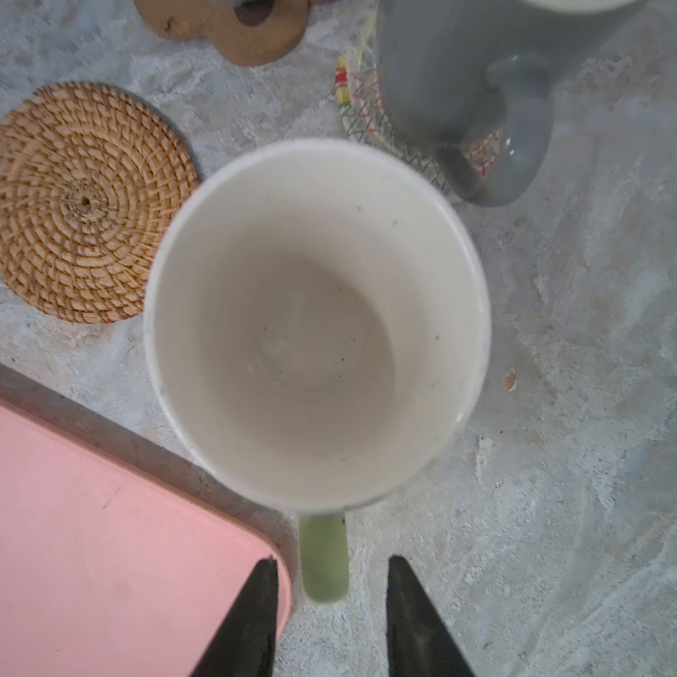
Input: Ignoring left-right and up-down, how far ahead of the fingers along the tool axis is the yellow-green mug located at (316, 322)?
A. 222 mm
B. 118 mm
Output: B
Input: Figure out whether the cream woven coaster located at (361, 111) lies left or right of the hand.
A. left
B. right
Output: B
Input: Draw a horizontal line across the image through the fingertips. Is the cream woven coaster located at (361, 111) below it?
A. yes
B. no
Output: B
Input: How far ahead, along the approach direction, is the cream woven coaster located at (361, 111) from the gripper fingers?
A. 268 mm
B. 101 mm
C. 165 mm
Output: C
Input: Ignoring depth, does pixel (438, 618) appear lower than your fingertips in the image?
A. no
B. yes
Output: B
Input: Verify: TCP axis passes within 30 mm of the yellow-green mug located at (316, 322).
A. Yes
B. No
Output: A
